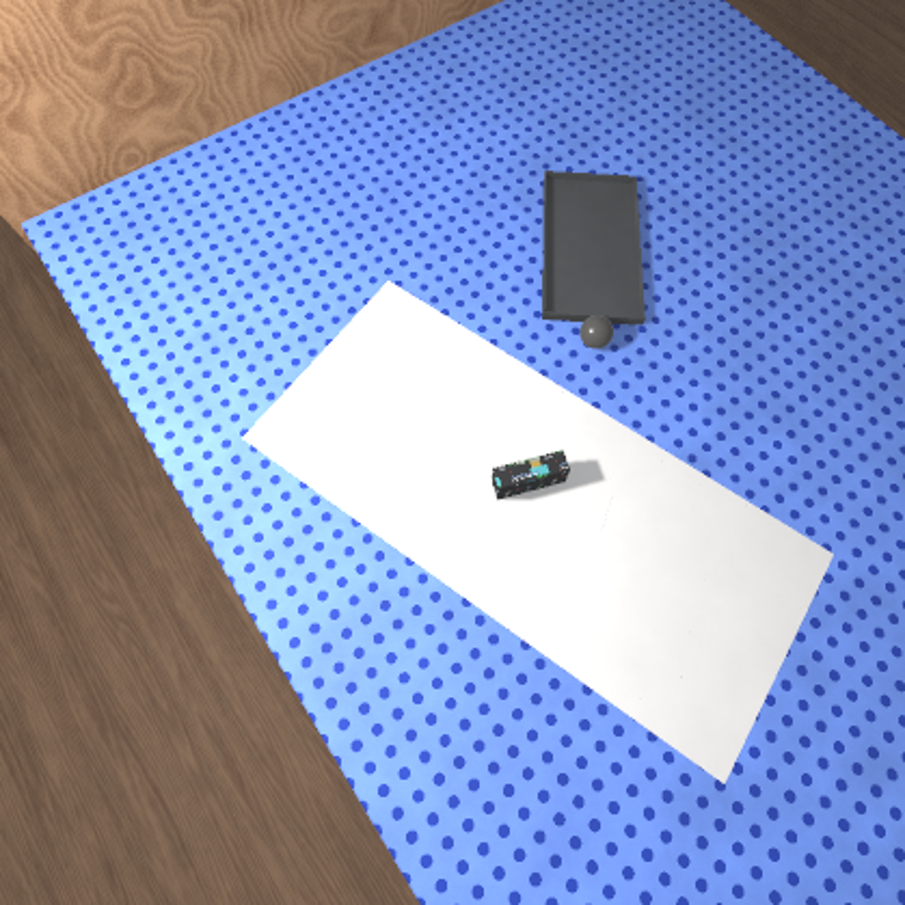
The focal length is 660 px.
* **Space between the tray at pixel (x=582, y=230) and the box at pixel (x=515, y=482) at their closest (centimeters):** 18.7 cm
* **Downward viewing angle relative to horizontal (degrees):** 69°
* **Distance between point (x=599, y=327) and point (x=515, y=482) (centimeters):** 21.6 cm
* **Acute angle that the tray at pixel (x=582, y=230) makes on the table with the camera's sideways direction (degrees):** 86°
